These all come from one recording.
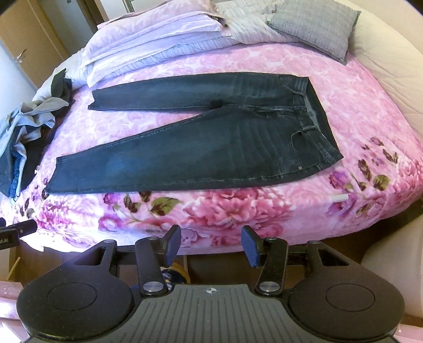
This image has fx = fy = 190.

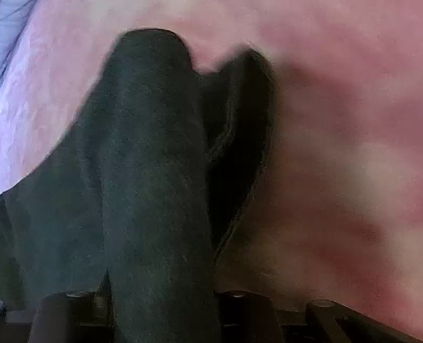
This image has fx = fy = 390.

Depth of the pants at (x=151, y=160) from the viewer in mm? approximately 100 mm
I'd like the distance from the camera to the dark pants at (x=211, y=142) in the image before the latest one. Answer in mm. approximately 534 mm
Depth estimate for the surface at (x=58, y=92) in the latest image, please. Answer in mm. approximately 411 mm
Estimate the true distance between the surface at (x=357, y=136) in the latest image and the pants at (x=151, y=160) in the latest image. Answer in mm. approximately 67 mm
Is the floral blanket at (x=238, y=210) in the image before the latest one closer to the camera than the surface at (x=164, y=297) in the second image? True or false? false
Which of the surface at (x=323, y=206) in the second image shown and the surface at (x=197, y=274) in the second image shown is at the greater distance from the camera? the surface at (x=323, y=206) in the second image shown
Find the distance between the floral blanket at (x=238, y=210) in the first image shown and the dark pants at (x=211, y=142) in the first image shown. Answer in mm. approximately 205 mm
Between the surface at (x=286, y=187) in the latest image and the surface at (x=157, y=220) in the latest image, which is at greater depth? the surface at (x=286, y=187) in the latest image
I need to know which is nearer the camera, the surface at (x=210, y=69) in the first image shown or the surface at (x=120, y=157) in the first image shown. the surface at (x=120, y=157) in the first image shown
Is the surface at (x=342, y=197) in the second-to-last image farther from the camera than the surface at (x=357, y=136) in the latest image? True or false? true
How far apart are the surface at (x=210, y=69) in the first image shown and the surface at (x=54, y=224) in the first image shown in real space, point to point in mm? approximately 870 mm
